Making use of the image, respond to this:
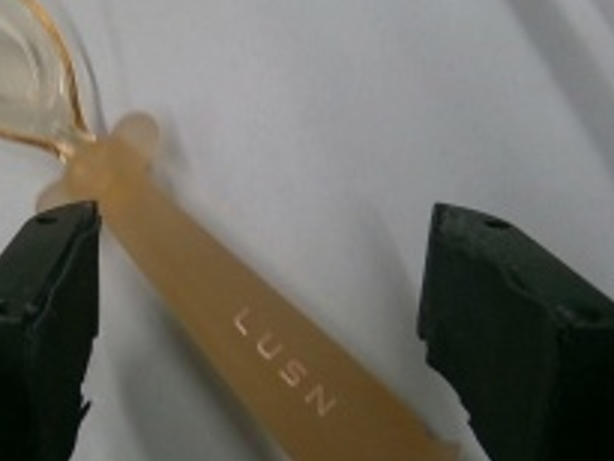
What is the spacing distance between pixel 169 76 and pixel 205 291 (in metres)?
0.049

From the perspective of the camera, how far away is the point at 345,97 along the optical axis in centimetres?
12.9

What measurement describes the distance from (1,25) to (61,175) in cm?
4.1

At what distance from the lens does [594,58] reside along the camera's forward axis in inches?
5.31

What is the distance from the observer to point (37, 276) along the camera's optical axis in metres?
0.069

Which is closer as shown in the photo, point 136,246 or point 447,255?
point 447,255

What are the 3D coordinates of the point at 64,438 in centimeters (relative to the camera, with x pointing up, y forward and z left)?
(-2.5, 7.4, 2.9)

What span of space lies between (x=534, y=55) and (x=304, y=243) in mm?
60

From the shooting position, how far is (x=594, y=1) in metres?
0.139

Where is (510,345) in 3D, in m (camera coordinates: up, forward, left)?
(-0.012, 0.076, -0.022)

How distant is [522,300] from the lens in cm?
7.3

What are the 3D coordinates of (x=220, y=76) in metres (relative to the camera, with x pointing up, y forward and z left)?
(0.031, 0.129, 0.018)

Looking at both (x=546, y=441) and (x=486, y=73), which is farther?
(x=486, y=73)

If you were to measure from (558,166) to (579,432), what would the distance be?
67mm

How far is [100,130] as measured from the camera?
0.123 meters

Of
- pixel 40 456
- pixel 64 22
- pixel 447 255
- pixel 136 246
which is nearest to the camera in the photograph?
pixel 40 456

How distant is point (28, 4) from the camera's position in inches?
5.17

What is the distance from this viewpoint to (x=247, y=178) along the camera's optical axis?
0.401 ft

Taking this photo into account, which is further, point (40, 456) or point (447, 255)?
point (447, 255)

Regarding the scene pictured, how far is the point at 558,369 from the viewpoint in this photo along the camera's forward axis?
2.73 inches

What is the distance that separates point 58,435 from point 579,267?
91mm

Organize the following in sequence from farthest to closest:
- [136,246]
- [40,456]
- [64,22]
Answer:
1. [64,22]
2. [136,246]
3. [40,456]

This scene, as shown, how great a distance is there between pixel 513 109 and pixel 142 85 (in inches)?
2.83
